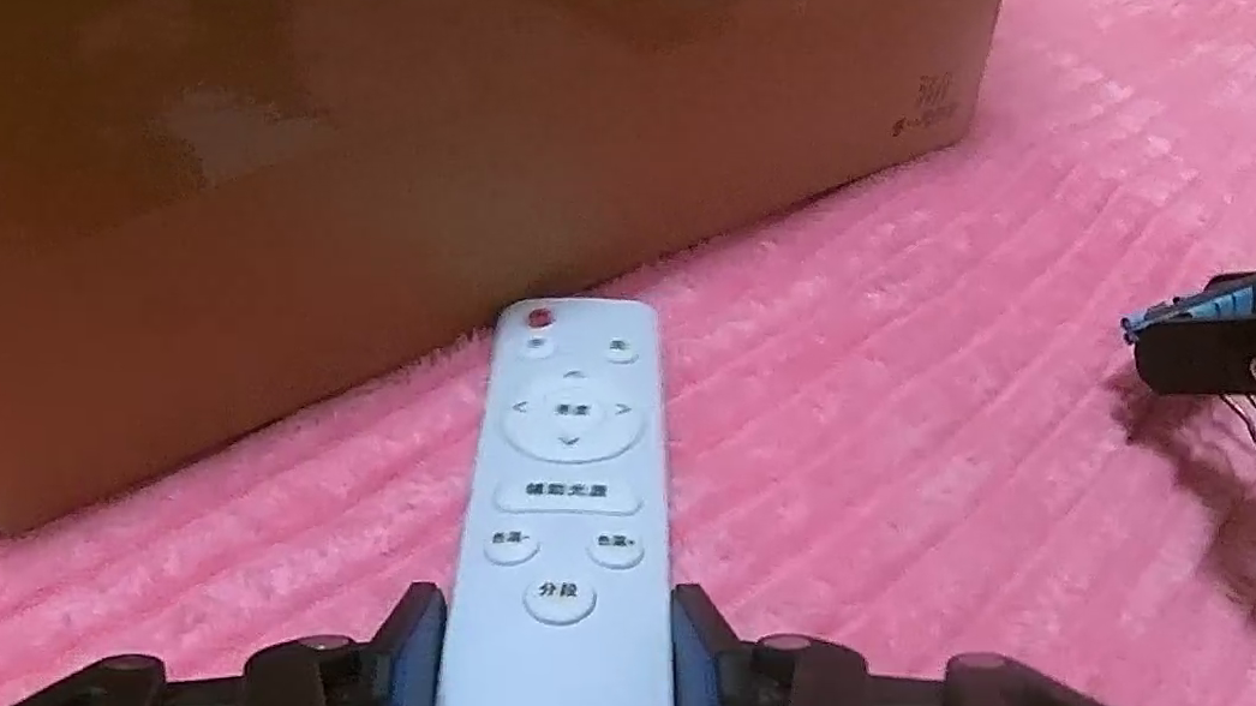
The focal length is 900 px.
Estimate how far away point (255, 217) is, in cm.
16.5
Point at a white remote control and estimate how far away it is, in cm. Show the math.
Position in the image: (566, 536)
Endpoints: (455, 573), (670, 573)
Apparent size = 670 - 455 = 215 px
Actual size ≈ 3.7 cm
Distance = focal length × actual size / apparent size = 900 × 3.7 / 215 = 15.5 cm
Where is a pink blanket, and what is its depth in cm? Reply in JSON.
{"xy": [1063, 130], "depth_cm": 30.8}
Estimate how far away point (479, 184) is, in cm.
19.1
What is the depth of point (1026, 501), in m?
0.185
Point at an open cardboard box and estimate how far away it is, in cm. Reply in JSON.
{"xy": [390, 103], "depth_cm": 16.5}
